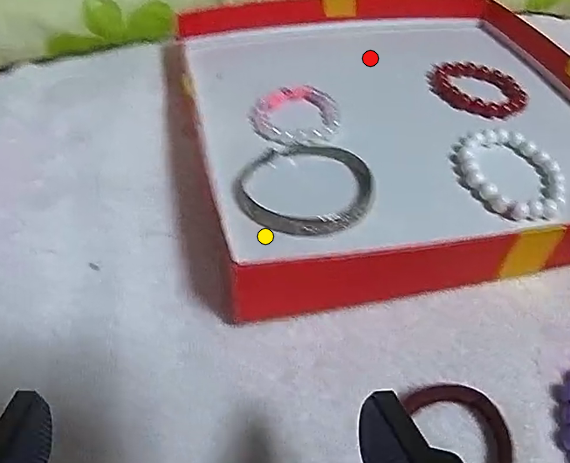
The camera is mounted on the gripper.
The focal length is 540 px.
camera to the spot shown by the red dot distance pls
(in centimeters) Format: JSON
{"estimate_cm": 36.1}
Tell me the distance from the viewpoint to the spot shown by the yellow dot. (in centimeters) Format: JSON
{"estimate_cm": 23.3}
